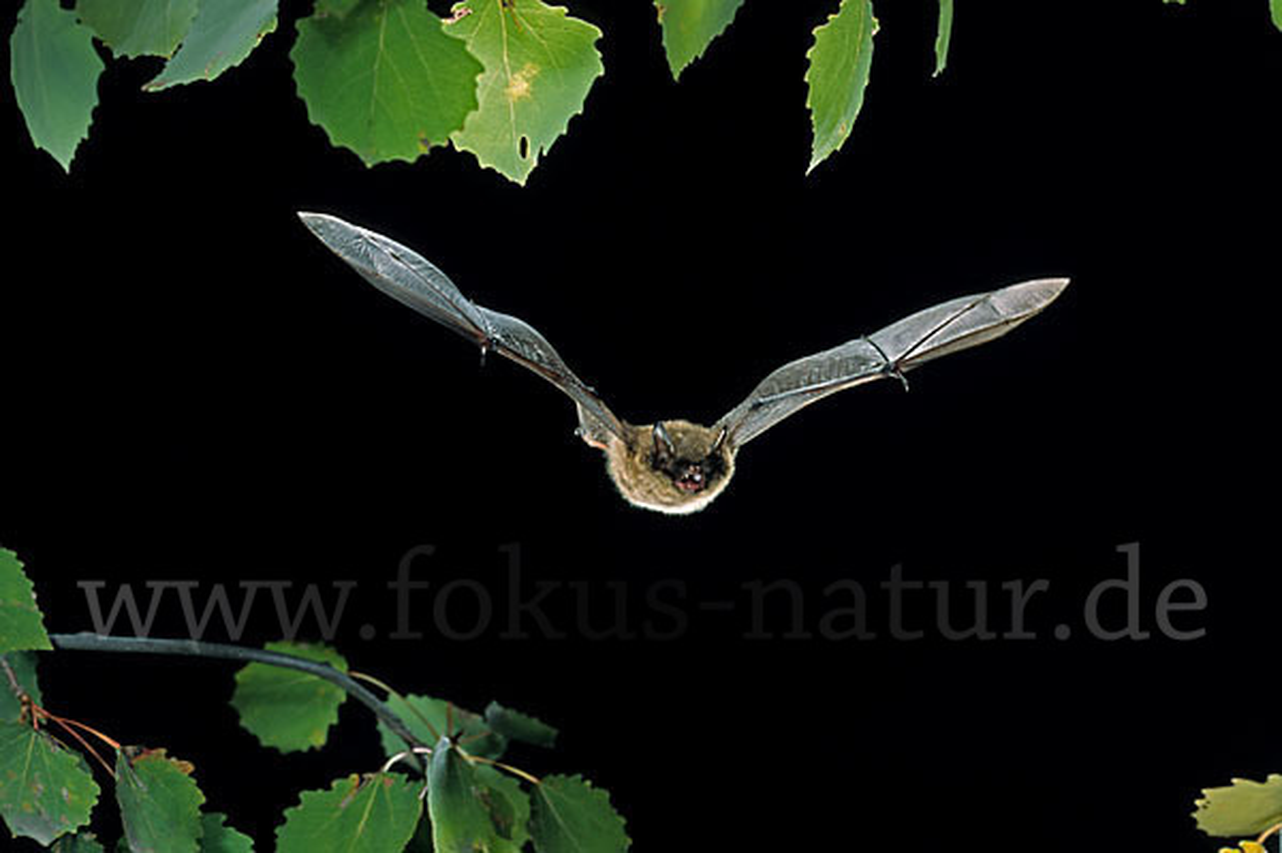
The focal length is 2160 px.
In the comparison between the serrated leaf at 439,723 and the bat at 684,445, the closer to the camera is the bat.
